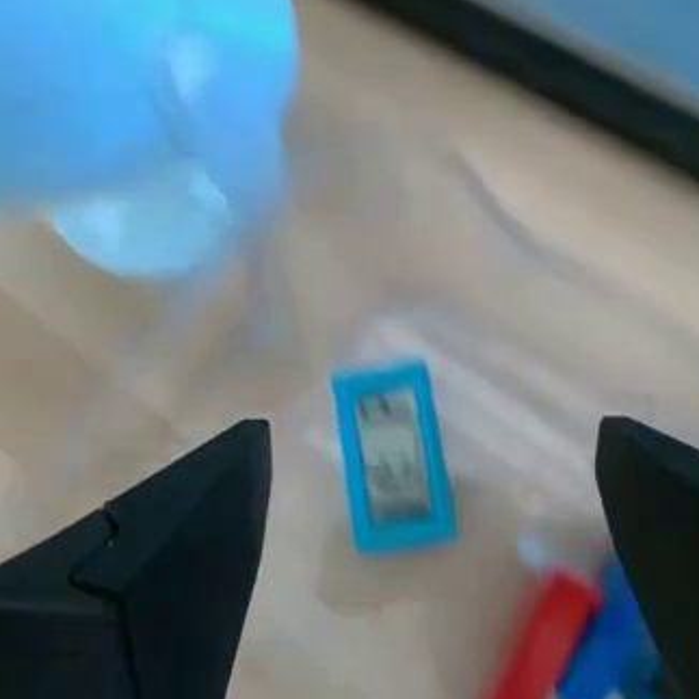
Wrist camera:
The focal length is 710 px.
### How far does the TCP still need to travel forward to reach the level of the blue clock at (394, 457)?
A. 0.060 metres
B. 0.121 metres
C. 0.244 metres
B.

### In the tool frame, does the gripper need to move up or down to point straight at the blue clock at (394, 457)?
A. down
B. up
A.

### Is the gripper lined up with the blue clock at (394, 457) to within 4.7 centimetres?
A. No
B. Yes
A.

